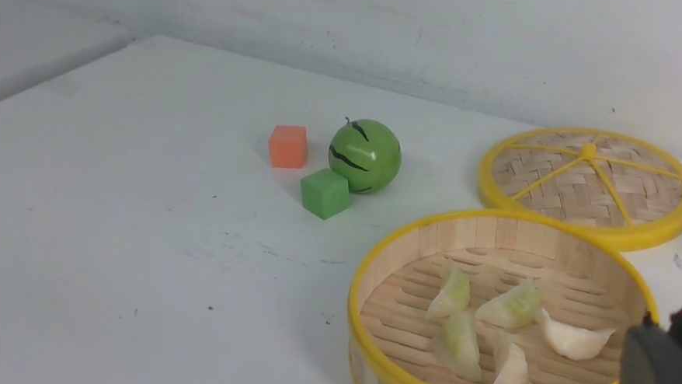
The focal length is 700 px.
Q: Compute the norm of the vector from the point at [139, 197] to the point at [31, 37].
1. 553 millimeters 2. 338 millimeters
A: 1. 553 millimeters
Q: Tell me which of the point at [37, 173] and the point at [164, 284] is more distant from the lens.
1. the point at [164, 284] 2. the point at [37, 173]
A: 2. the point at [37, 173]
Q: Estimate depth: the point at [31, 37].
1. 1176 millimeters 2. 5018 millimeters 3. 2429 millimeters 4. 569 millimeters
A: 1. 1176 millimeters
